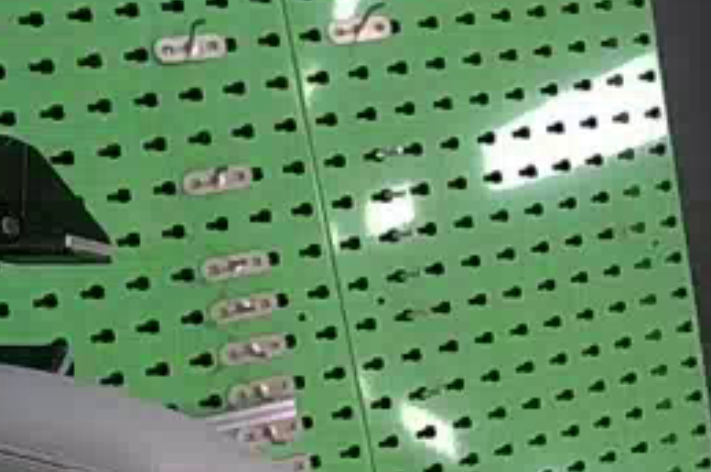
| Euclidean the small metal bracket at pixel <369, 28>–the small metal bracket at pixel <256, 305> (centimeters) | 37 |
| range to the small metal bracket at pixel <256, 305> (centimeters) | 70 |
